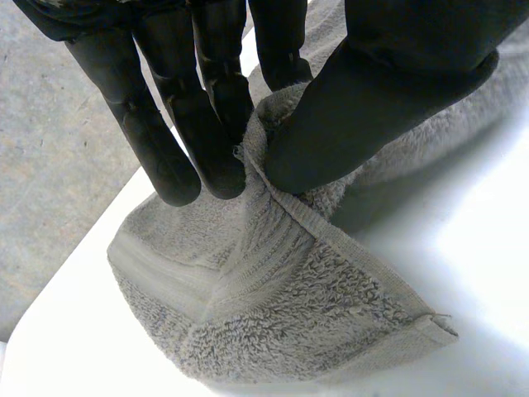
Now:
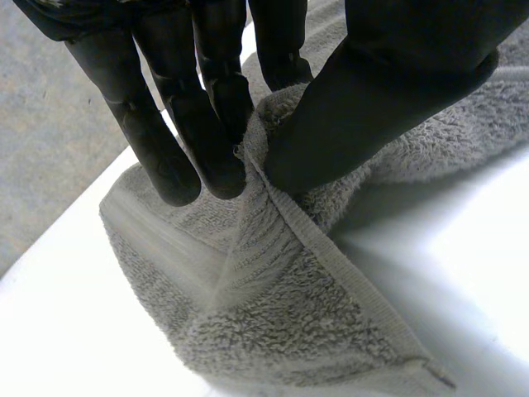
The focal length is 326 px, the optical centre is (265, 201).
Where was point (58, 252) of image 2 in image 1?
[68, 298]
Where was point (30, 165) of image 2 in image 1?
[34, 213]
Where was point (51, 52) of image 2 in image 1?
[44, 102]
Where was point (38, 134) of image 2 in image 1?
[38, 182]
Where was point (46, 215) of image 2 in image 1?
[53, 260]
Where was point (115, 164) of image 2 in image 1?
[116, 201]
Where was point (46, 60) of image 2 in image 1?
[40, 110]
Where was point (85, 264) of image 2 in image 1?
[97, 309]
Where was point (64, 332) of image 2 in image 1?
[83, 383]
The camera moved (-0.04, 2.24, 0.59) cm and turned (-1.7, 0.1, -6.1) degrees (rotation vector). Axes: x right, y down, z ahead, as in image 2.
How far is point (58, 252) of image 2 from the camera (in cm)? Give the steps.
In image 1: (68, 298)
Lens distortion: small
With the camera's turn undone = (68, 298) rotated by (1.7, -0.1, 6.1) degrees = (60, 266)
Shift in y = 266 - 252 = 14 px
Pixels from centre = 266 - 201 = 65 px
Depth = (focal length * move down - pixels from centre * move ahead) / shift = (326 * 2.24 - 65 * 0.59) / 14 = (730.24 - 38.35) / 14 = 691.89 / 14 = 49.4 cm
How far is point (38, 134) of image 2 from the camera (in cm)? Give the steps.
In image 1: (38, 182)
Lens distortion: small
With the camera's turn undone = (38, 182) rotated by (1.7, -0.1, 6.1) degrees = (40, 148)
Shift in y = 148 - 134 = 14 px
Pixels from centre = 148 - 201 = -53 px
Depth = (focal length * move down - pixels from centre * move ahead) / shift = (326 * 2.24 - (-53) * 0.59) / 14 = (730.24 - (-31.27)) / 14 = 761.51 / 14 = 54.4 cm
